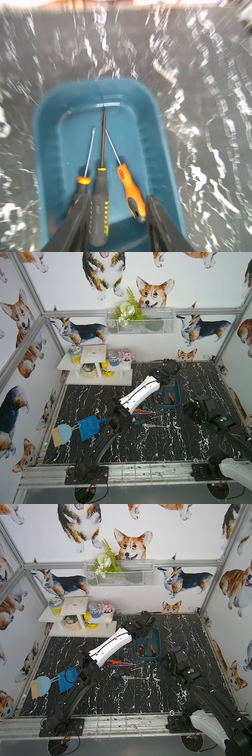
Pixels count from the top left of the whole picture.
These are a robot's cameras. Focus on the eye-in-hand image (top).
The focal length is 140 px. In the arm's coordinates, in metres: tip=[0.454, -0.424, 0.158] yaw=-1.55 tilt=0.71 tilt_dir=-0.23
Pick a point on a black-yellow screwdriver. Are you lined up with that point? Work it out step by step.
Black-yellow screwdriver: pixel (99, 207)
Where the gripper would land if it went straight down: (103, 177)
Offset right in the image: about -0.004 m
Offset up in the image: about -0.037 m
Image right, in the arm's axes = (cos(yaw), sin(yaw)) = (cos(-1.55), sin(-1.55)) = (0.021, -1.000)
Image up, in the arm's axes = (-sin(yaw), cos(yaw)) = (1.000, 0.021)
Move = offset right * image right + offset up * image up = -0.004 * (0.021, -1.000) + (-0.037) * (1.000, 0.021) = (-0.037, 0.003) m
New position = tip + move = (0.454, -0.424) + (-0.037, 0.003) = (0.417, -0.421) m
Length of the move = sqrt((-0.037)^2 + 0.003^2) = 0.037 m
Lined up (within 0.02 m)? 0.037 >= 0.02, so no
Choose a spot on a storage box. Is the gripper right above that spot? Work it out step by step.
Storage box: pixel (153, 139)
Where the gripper would land if it went straight down: (103, 177)
Offset right in the image: about 0.076 m
Offset up in the image: about 0.051 m
Image right, in the arm's axes = (cos(yaw), sin(yaw)) = (cos(-1.55), sin(-1.55)) = (0.021, -1.000)
Image up, in the arm's axes = (-sin(yaw), cos(yaw)) = (1.000, 0.021)
Move = offset right * image right + offset up * image up = 0.076 * (0.021, -1.000) + 0.051 * (1.000, 0.021) = (0.053, -0.075) m
New position = tip + move = (0.454, -0.424) + (0.053, -0.075) = (0.507, -0.499) m
Length of the move = sqrt(0.053^2 + (-0.075)^2) = 0.092 m
Lined up (within 0.02 m)? 0.092 >= 0.02, so no
